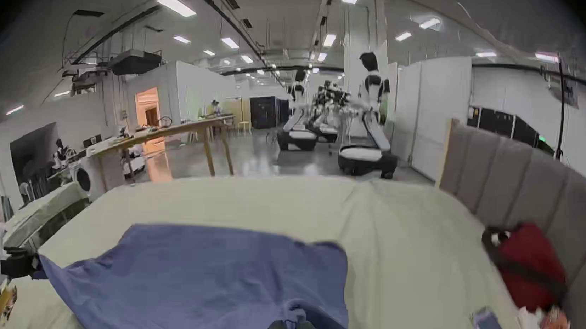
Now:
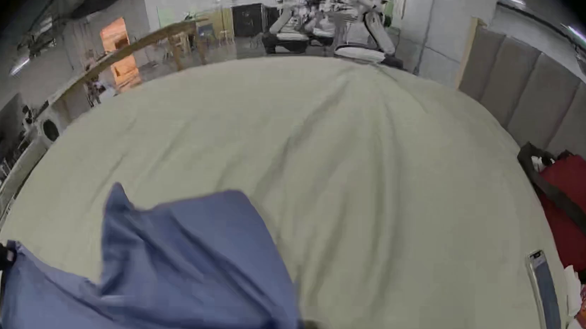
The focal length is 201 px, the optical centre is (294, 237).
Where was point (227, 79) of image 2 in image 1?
[280, 218]
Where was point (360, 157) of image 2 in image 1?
[373, 299]
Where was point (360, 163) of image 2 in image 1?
[373, 302]
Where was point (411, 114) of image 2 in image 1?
[403, 254]
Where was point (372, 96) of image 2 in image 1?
[379, 241]
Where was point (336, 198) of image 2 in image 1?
[363, 323]
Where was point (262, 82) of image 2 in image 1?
[308, 229]
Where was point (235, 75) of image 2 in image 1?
[284, 213]
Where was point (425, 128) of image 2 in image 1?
[410, 265]
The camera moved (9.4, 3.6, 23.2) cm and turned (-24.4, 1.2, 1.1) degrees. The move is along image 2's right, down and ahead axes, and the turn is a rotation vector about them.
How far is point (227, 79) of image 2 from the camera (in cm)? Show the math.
Match in image 1: (280, 218)
Lens distortion: too large to triangulate
Depth ≈ 36.4 cm
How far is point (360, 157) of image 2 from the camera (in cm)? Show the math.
Match in image 1: (373, 299)
Lens distortion: too large to triangulate
Depth ≈ 19.5 cm
